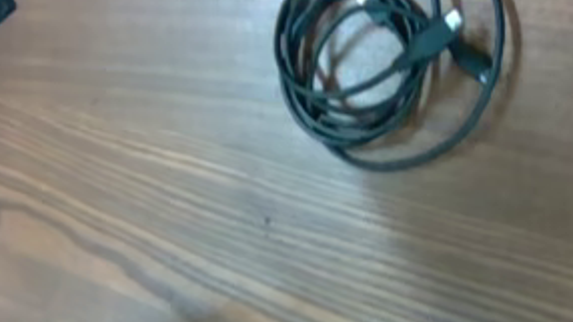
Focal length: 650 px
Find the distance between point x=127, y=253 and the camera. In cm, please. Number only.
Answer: 59.0
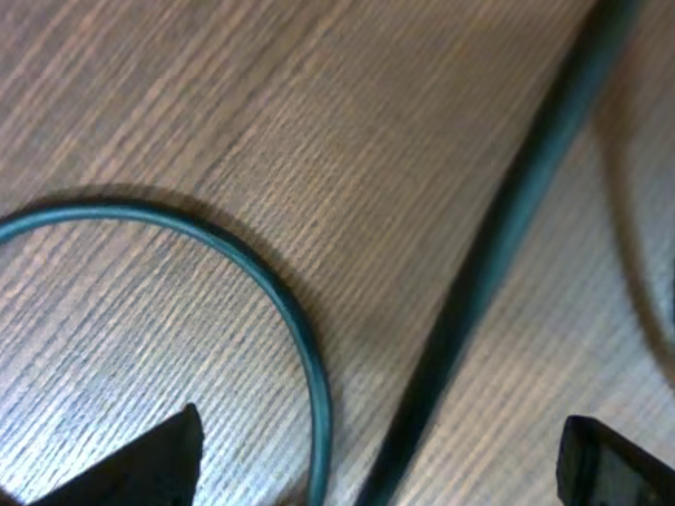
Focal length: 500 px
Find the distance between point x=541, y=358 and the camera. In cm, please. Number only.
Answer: 13.1
